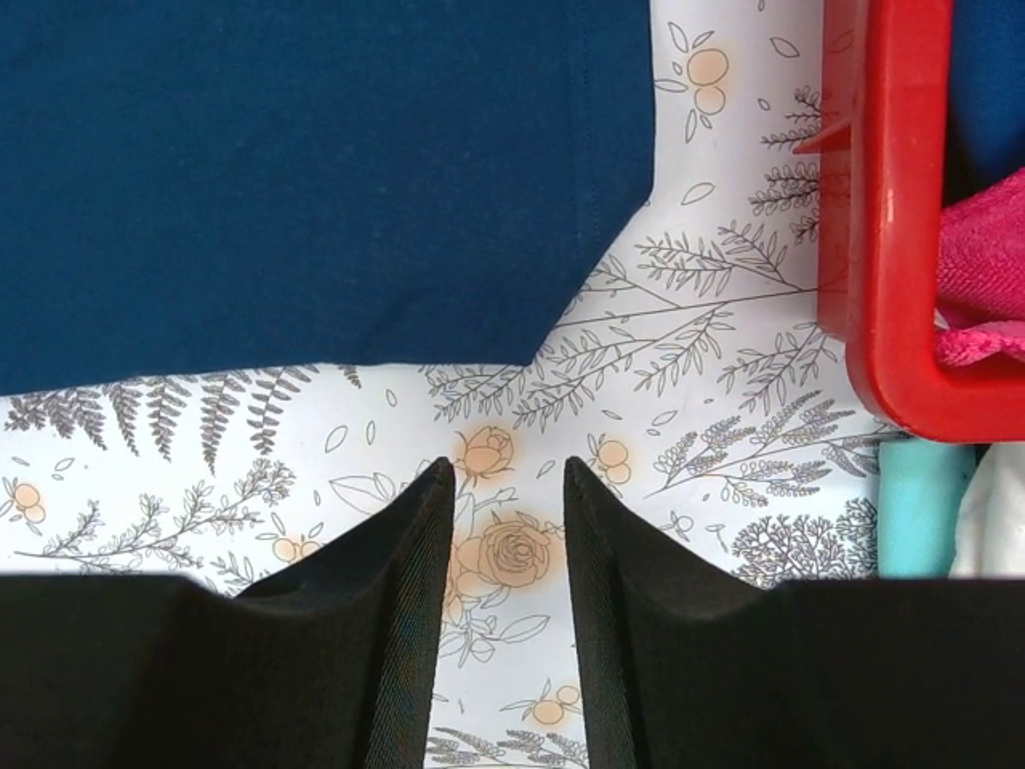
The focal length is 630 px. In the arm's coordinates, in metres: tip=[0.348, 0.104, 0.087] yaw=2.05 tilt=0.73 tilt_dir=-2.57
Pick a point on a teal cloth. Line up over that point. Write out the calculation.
Teal cloth: pixel (915, 515)
Where the gripper would land: (528, 415)
Gap right in the image ≈ 0.128 m
Gap up in the image ≈ -0.031 m
Image right, in the arm's axes = (cos(yaw), sin(yaw)) = (cos(2.05), sin(2.05)) = (-0.461, 0.887)
Image up, in the arm's axes = (-sin(yaw), cos(yaw)) = (-0.887, -0.461)
Move = gap right × image right + gap up × image up = 0.128 × (-0.461, 0.887) + (-0.031) × (-0.887, -0.461) = (-0.032, 0.128) m
Goal = tip + move = (0.348, 0.104) + (-0.032, 0.128) = (0.316, 0.232) m
Distance to move = √((-0.032)² + 0.128²) = 0.132 m
Lined up already (within 0.02 m)? 0.132 ≥ 0.02, so no
